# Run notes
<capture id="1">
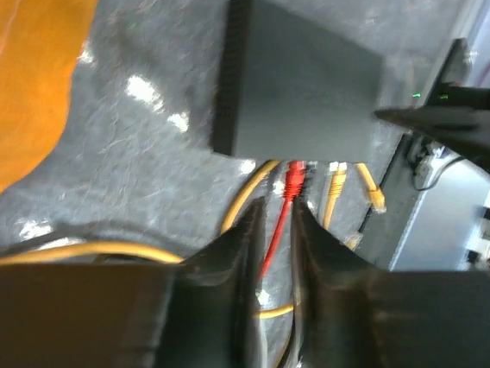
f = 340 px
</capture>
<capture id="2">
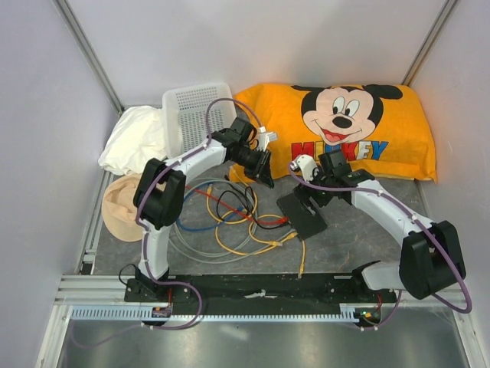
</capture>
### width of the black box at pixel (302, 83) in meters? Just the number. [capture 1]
0.098

